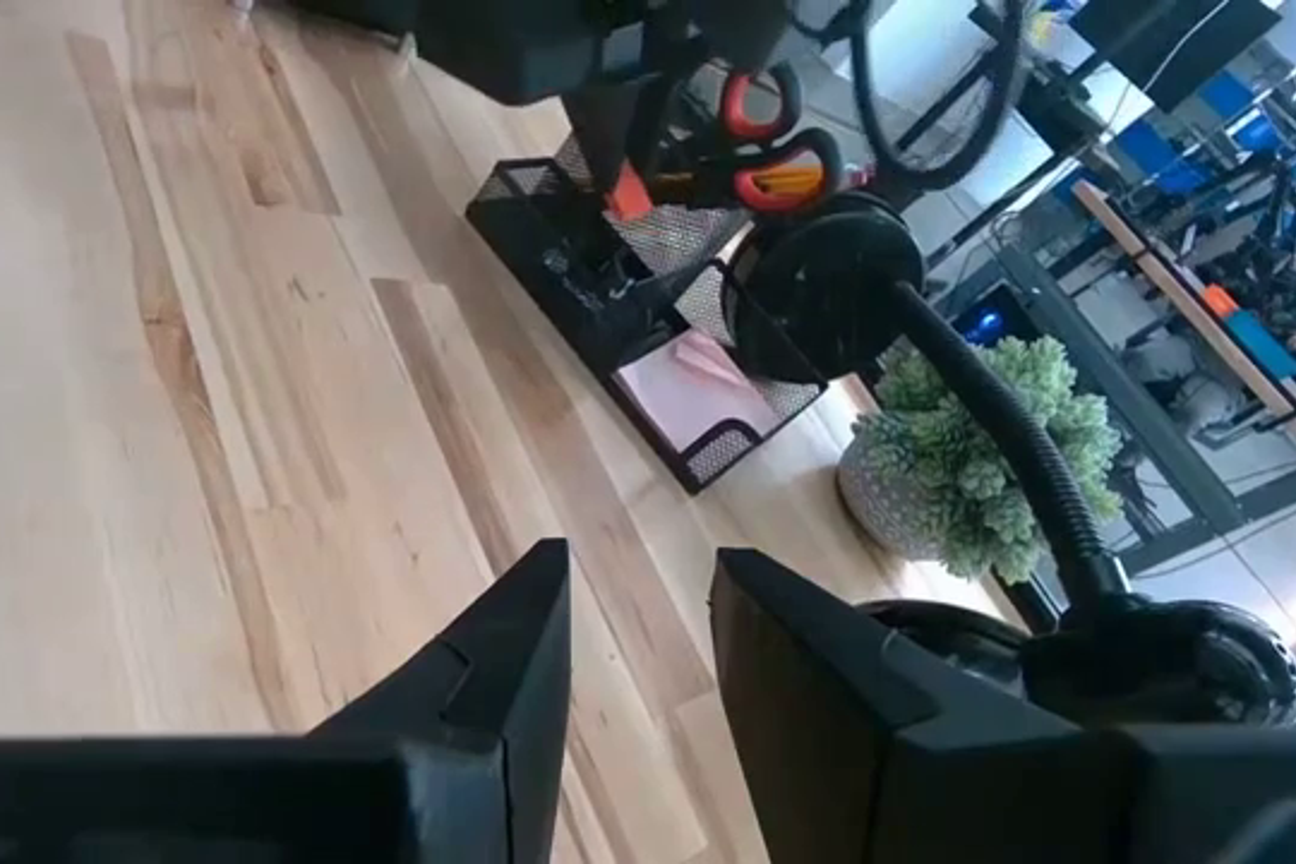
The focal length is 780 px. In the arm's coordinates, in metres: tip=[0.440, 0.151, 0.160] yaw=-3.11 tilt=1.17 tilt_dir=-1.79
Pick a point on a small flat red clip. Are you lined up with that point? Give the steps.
Small flat red clip: pixel (630, 186)
Going straight down, the gripper lands at: (311, 843)
Gap right in the picture: about 0.068 m
Gap up in the picture: about 0.291 m
Picture right, in the arm's axes = (cos(yaw), sin(yaw)) = (cos(-3.11), sin(-3.11)) = (-1.000, -0.032)
Picture up, in the arm's axes = (-sin(yaw), cos(yaw)) = (0.032, -1.000)
Move = gap right * picture right + gap up * picture up = 0.068 * (-1.000, -0.032) + 0.291 * (0.032, -1.000) = (-0.059, -0.293) m
Goal = tip + move = (0.440, 0.151) + (-0.059, -0.293) = (0.381, -0.142) m
Length of the move = sqrt((-0.059)^2 + (-0.293)^2) = 0.299 m
Lined up (within 0.02 m)? 0.299 >= 0.02, so no
